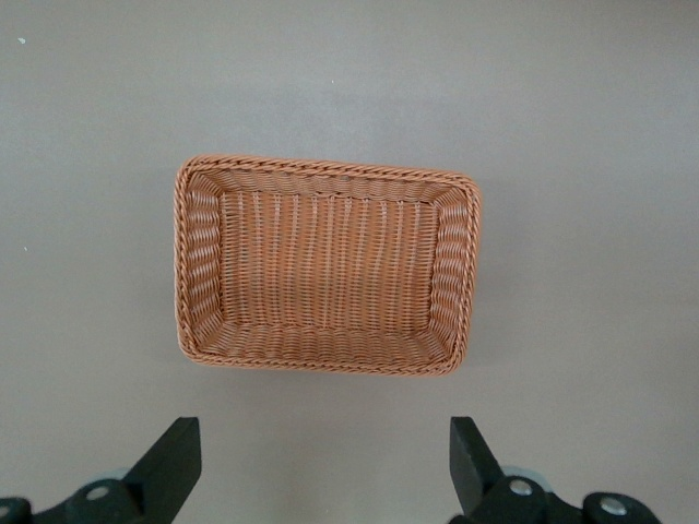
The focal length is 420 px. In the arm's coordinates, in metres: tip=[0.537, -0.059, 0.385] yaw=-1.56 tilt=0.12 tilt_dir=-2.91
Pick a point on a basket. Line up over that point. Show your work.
Basket: pixel (323, 266)
Where the gripper would land: (336, 254)
Offset right in the image ≈ -0.017 m
Offset up in the image ≈ -0.015 m
Image right, in the arm's axes = (cos(yaw), sin(yaw)) = (cos(-1.56), sin(-1.56)) = (0.011, -1.000)
Image up, in the arm's axes = (-sin(yaw), cos(yaw)) = (1.000, 0.011)
Move = offset right × image right + offset up × image up = -0.017 × (0.011, -1.000) + (-0.015) × (1.000, 0.011) = (-0.015, 0.017) m
Target = tip + move = (0.537, -0.059) + (-0.015, 0.017) = (0.522, -0.042) m
Distance to move = √((-0.015)² + 0.017²) = 0.023 m
Lined up before moving (within 0.02 m)? 0.023 ≥ 0.02, so no
